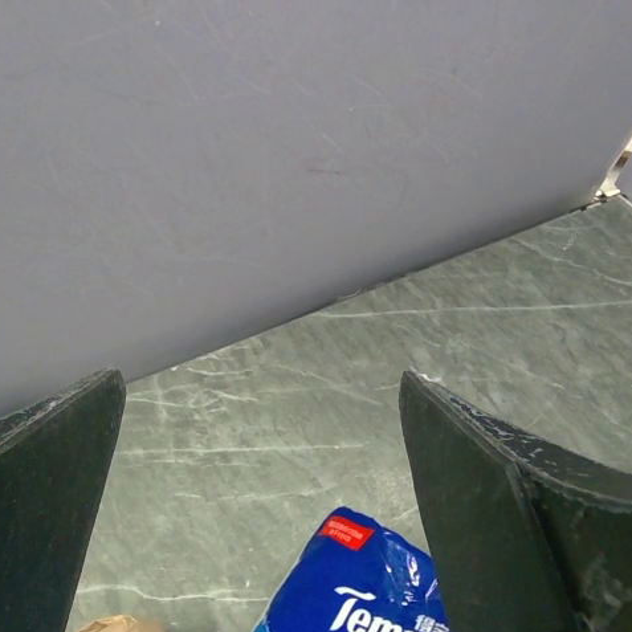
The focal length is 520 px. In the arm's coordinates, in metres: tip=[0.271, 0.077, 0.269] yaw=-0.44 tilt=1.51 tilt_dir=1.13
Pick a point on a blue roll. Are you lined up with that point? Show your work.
Blue roll: at (367, 590)
Spot straight below the gripper: (270, 572)
Error right in the image ≈ 0.047 m
Error up in the image ≈ -0.028 m
Image right, in the arm's axes = (cos(yaw), sin(yaw)) = (cos(-0.44), sin(-0.44)) = (0.905, -0.426)
Image up, in the arm's axes = (-sin(yaw), cos(yaw)) = (0.426, 0.905)
Move = error right × image right + error up × image up = 0.047 × (0.905, -0.426) + (-0.028) × (0.426, 0.905) = (0.031, -0.045) m
Goal = tip + move = (0.271, 0.077) + (0.031, -0.045) = (0.302, 0.032) m
Distance to move = √(0.031² + (-0.045)²) = 0.055 m
Lined up (within 0.02 m)? 0.055 ≥ 0.02, so no
